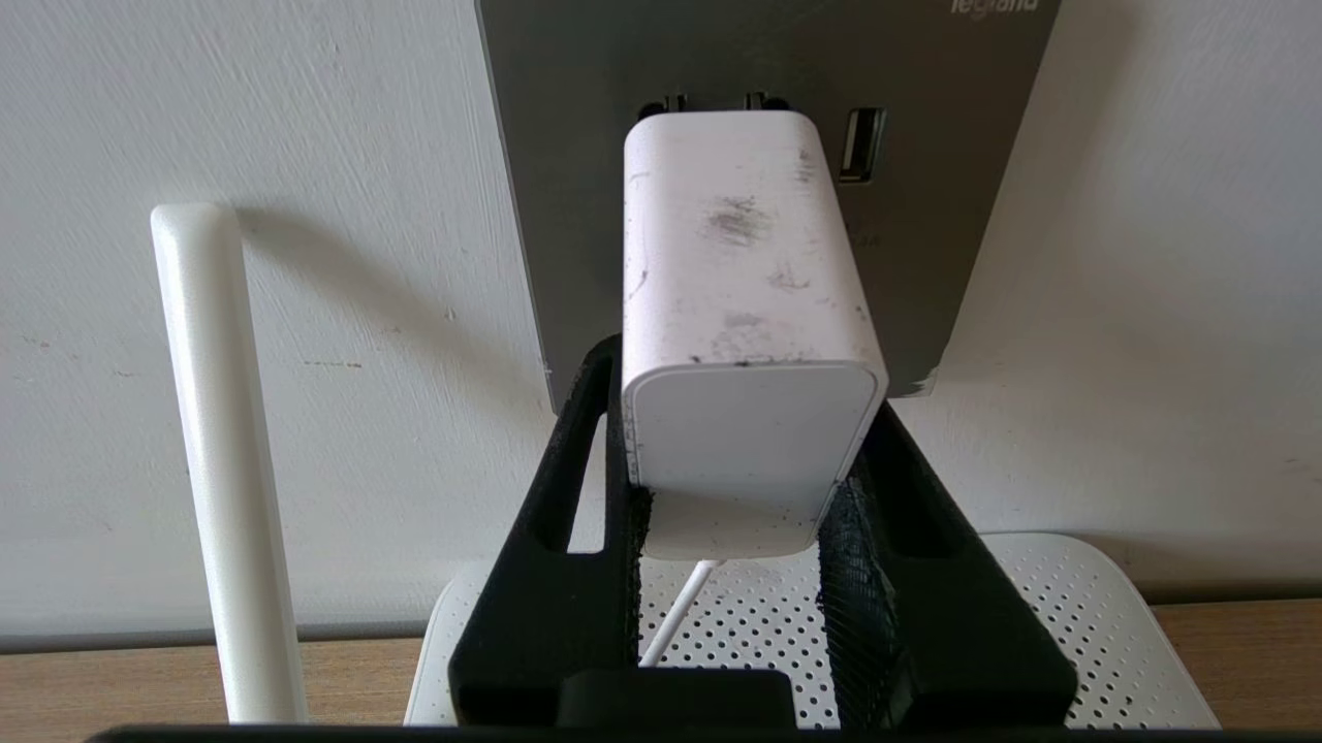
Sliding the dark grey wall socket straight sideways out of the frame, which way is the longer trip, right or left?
Left.
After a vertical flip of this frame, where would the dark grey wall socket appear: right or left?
Right.
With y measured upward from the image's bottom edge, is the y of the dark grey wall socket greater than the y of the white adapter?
Yes.
